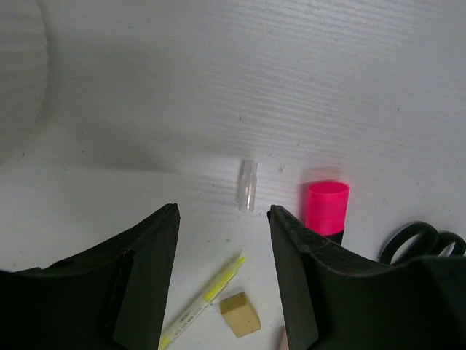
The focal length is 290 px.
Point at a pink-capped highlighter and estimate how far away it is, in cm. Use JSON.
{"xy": [329, 195], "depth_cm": 17.3}
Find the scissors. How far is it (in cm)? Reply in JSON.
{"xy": [431, 242], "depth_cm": 21.1}
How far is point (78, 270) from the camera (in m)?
0.065
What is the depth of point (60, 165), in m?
0.161
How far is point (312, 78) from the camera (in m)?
0.156
